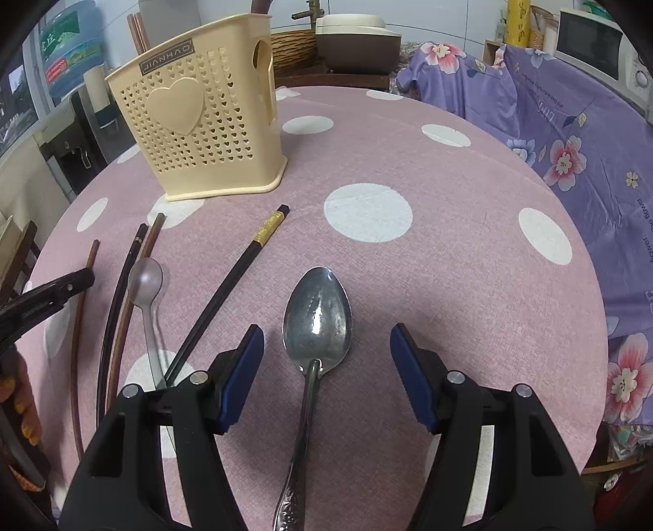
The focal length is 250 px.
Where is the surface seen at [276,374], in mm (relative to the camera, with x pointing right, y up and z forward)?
(-27, -59, 124)

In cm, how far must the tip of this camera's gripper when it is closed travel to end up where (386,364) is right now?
3.6

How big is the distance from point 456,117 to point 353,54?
36.6 cm

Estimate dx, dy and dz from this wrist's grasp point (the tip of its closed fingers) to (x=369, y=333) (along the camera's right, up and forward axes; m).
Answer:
(0.023, -0.002, 0.006)

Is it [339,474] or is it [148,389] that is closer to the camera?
[339,474]

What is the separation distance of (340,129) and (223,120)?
0.17 metres

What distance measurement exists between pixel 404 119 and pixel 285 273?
0.30 metres

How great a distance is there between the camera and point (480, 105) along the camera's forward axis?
504 mm

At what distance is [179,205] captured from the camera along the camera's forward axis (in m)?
0.22

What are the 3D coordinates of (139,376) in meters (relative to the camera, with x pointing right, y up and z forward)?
(-0.124, -0.075, 0.119)

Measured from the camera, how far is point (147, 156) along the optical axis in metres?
0.18

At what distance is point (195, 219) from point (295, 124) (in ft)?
0.66

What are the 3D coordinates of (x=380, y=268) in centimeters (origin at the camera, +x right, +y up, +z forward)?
(3.5, -0.3, 16.1)

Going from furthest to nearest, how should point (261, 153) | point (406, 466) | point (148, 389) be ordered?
point (261, 153), point (148, 389), point (406, 466)

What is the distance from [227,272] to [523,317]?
8.22 inches

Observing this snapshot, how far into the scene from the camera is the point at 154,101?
13.3cm

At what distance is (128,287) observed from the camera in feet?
0.49

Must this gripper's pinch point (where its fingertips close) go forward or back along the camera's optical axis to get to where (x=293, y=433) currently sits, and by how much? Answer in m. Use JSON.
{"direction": "back", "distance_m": 0.025}

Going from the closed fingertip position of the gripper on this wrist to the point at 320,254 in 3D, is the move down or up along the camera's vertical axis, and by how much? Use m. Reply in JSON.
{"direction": "up", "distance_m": 0.043}

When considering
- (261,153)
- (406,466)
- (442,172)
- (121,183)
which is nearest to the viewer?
(406,466)

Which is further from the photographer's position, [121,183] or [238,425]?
[121,183]

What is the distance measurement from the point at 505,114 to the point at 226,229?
83.8 cm

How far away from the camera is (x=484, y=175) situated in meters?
0.22

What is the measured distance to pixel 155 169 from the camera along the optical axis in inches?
7.69

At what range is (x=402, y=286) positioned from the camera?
0.497ft

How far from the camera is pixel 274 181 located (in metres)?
0.22

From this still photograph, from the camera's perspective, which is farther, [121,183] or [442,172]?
[121,183]
